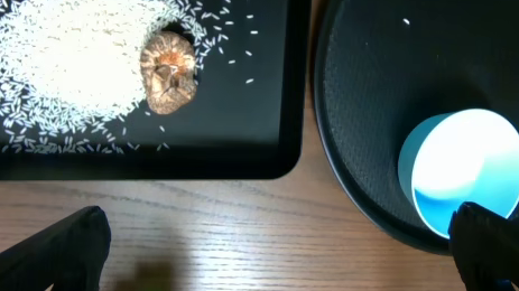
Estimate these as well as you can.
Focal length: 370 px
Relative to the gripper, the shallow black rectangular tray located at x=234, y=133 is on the left.
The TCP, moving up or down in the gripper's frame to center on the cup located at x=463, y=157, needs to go 5.6 in down.
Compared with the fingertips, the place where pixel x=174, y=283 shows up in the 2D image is lower.
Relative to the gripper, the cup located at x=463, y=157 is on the right.
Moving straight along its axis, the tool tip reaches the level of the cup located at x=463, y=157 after 8.9 in.
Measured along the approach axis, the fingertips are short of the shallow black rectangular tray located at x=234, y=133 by 8.0 in.
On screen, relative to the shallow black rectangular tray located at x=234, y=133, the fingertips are lower.
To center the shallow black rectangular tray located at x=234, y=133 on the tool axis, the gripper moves 1.6 in left and 3.9 in down.
